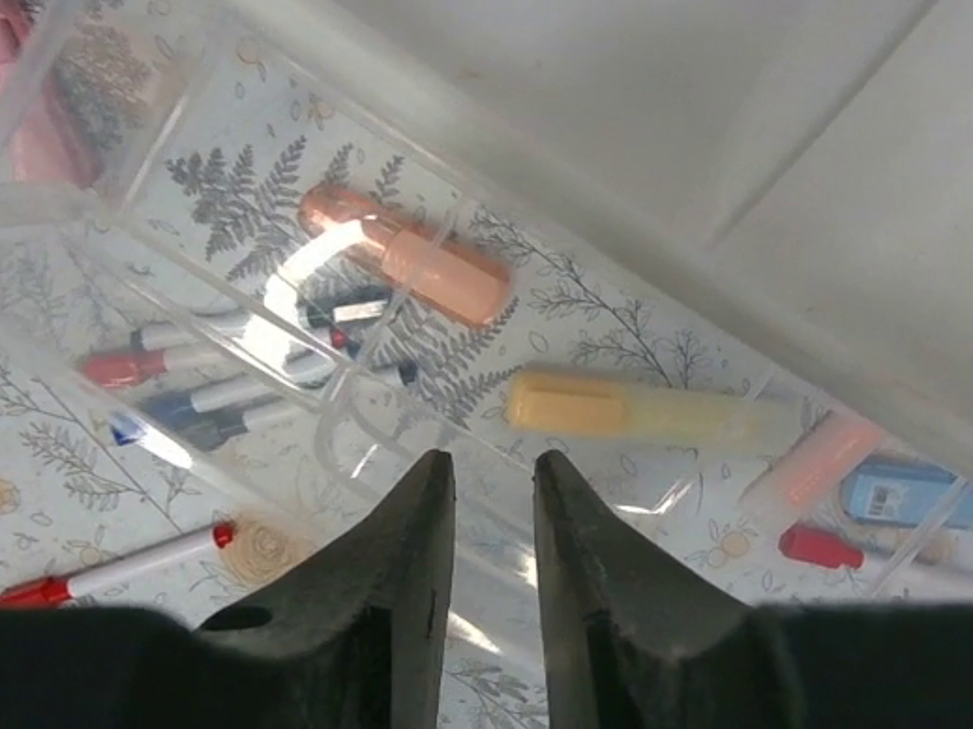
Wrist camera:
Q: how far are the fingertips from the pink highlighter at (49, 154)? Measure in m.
0.238 meters
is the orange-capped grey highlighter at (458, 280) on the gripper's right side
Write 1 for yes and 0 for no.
0
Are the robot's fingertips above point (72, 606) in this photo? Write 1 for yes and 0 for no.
1
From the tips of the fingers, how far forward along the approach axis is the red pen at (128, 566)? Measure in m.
0.072 meters
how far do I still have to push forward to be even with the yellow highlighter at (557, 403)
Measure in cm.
11.4 centimeters
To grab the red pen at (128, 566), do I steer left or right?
left
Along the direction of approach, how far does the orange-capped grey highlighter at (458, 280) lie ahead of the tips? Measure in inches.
5.7 inches
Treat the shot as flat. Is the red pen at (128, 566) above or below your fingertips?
below
